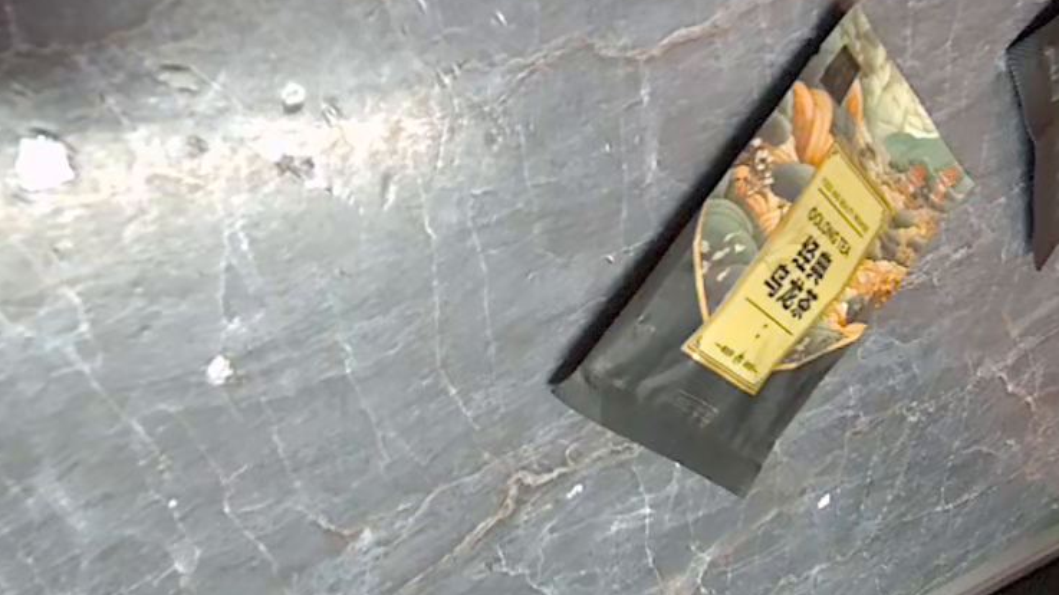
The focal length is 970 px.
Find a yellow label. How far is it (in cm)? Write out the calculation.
Position in the image: (818, 243)
Endpoints: (720, 375), (868, 177)
Apparent span = sqrt((868 - 720)**2 + (375 - 177)**2) = 247 px
Real span ~ 5.1 cm
Distance from the camera = focal length * real span / apparent span = 970 * 5.1 / 247 = 20.0 cm
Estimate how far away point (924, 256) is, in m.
0.24
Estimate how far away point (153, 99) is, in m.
0.13
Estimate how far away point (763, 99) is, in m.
0.18
